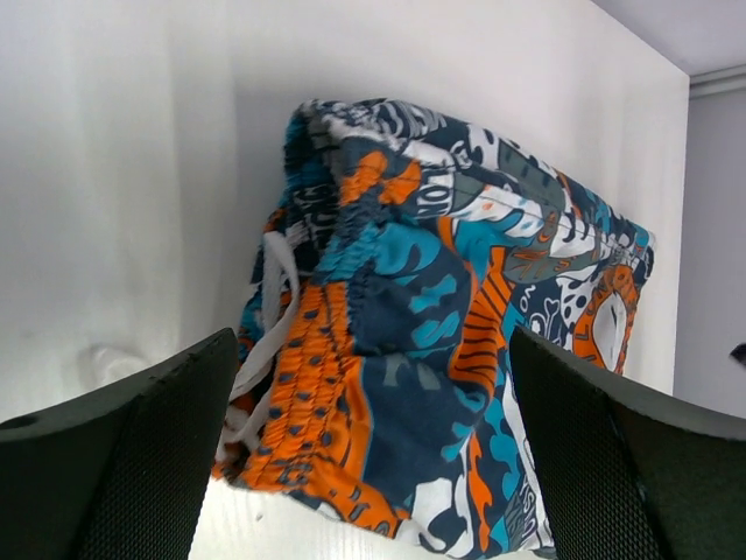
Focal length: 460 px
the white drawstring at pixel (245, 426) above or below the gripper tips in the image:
Below
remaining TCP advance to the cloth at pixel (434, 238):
0.075 m
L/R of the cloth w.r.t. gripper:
Right
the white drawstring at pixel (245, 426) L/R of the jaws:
Left
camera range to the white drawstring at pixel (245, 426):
0.189 m
